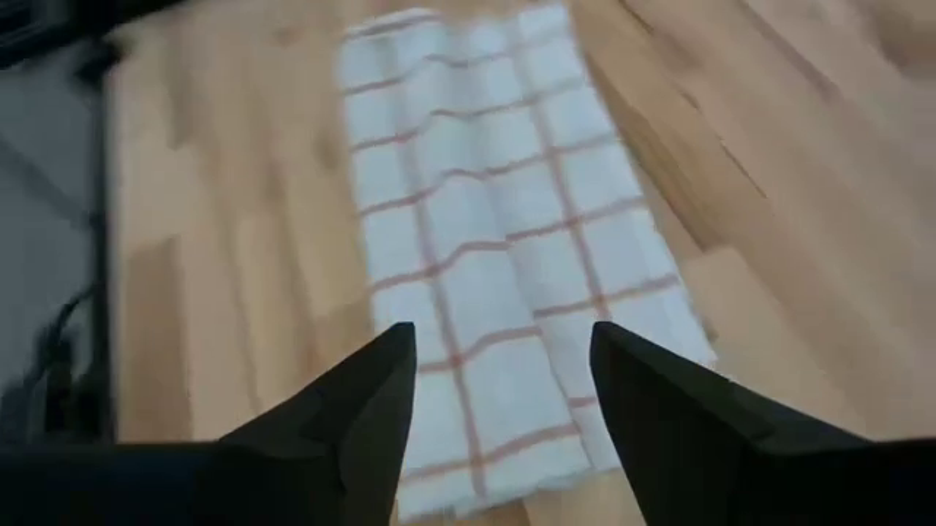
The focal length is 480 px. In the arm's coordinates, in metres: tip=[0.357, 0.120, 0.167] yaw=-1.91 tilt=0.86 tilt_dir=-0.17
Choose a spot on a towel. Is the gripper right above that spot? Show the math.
Towel: at (483, 219)
Going straight down, the gripper lands at: (543, 443)
Offset right in the image ≈ -0.030 m
Offset up in the image ≈ 0.146 m
Image right, in the arm's axes = (cos(yaw), sin(yaw)) = (cos(-1.91), sin(-1.91)) = (-0.333, -0.943)
Image up, in the arm's axes = (-sin(yaw), cos(yaw)) = (0.943, -0.333)
Move = offset right × image right + offset up × image up = -0.030 × (-0.333, -0.943) + 0.146 × (0.943, -0.333) = (0.148, -0.020) m
New position = tip + move = (0.357, 0.120) + (0.148, -0.020) = (0.505, 0.100) m
Distance to move = √(0.148² + (-0.020)²) = 0.149 m
Lined up (within 0.02 m)? 0.149 ≥ 0.02, so no
